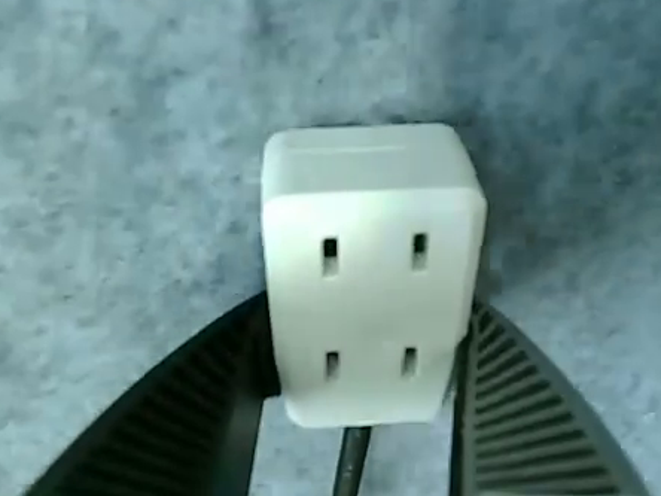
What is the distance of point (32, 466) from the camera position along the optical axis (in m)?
0.12

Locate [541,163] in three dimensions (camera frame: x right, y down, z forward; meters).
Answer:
(0.033, -0.013, 0.104)

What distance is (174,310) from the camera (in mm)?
105

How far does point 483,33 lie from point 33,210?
0.06m

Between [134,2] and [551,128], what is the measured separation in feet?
0.20

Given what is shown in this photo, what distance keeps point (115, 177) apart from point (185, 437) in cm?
3.6

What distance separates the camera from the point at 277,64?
8.5 cm

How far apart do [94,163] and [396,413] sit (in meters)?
0.07

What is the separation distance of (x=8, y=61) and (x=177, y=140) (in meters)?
0.02

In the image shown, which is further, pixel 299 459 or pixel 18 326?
pixel 299 459

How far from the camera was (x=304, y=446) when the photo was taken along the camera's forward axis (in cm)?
13.7

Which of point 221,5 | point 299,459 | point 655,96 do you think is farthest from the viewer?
point 299,459

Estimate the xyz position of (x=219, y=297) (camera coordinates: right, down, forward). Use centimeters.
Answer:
(-1.7, 0.8, 10.6)

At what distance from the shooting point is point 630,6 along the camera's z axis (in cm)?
9.0

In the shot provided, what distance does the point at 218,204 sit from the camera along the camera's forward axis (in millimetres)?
95

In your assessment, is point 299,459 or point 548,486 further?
point 299,459

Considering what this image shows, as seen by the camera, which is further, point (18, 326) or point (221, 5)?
point (18, 326)

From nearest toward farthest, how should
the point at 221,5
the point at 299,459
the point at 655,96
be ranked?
the point at 221,5, the point at 655,96, the point at 299,459

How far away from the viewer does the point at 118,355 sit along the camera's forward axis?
4.28 inches

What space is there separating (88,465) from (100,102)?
0.05 meters

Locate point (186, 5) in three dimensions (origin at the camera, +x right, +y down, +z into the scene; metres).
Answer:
(-0.017, -0.028, 0.078)

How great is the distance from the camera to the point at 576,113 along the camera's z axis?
0.326ft

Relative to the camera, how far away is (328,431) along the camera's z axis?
0.14 metres
